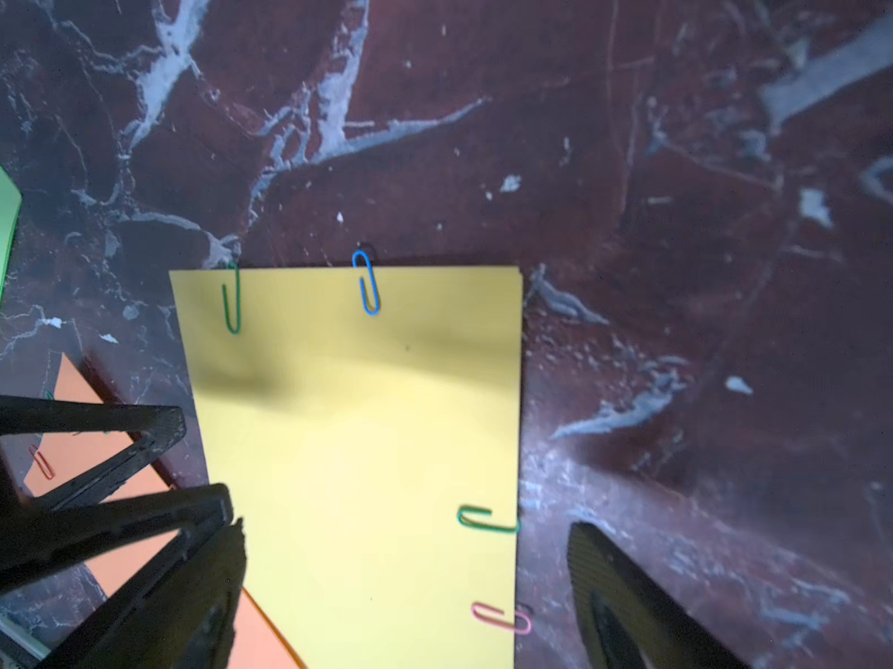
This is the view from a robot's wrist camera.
How far does the hand need to go straight ahead to be even with the orange sheet seen at (82, 454)? A rough figure will do. Say it as you would aloud.
=> twelve centimetres
Left/right offset of the orange sheet seen at (82, 454) with respect to the end effector? A rough figure will do. Say it as you would aloud.
=> twenty-one centimetres left
